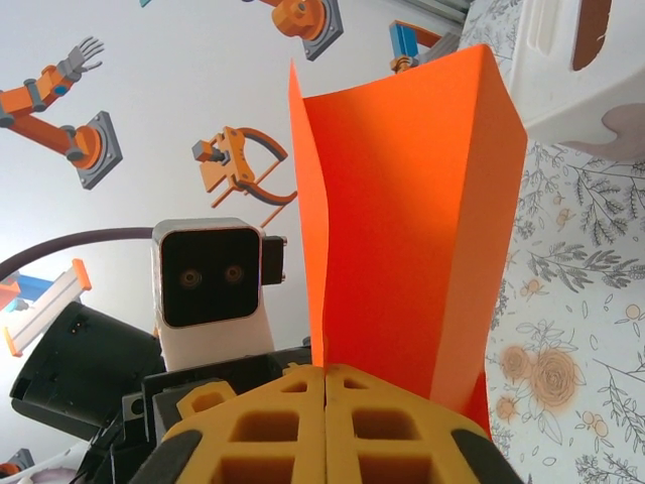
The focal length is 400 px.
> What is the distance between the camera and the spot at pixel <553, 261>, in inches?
Around 12.9 in.
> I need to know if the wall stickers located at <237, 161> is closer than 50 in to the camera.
yep
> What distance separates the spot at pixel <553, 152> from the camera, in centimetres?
Estimated at 35.8 cm.
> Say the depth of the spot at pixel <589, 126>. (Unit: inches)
Close to 9.6 in.
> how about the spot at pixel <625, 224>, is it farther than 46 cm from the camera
nope
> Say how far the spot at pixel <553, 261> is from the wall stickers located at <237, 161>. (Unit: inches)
That's roughly 19.6 in.
